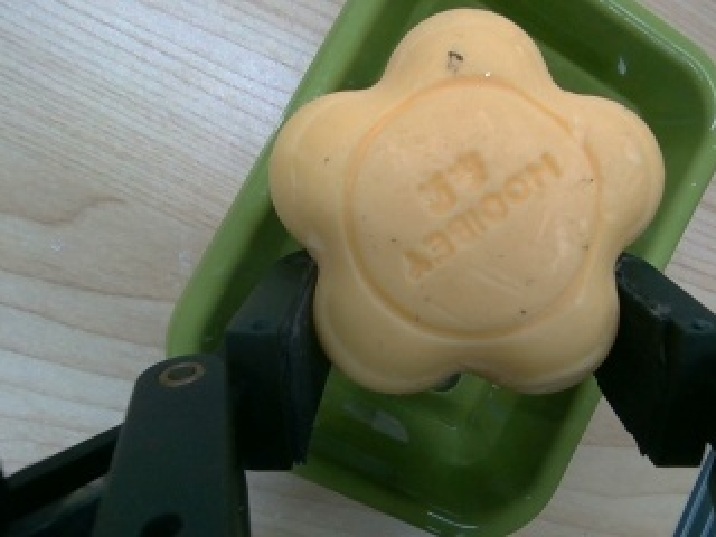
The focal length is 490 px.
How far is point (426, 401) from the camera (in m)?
0.14
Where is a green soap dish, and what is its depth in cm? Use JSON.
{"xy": [450, 457], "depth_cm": 13.1}
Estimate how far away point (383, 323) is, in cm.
7.5
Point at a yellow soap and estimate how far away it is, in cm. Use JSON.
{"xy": [466, 180], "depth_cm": 7.0}
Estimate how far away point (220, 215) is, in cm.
13.4
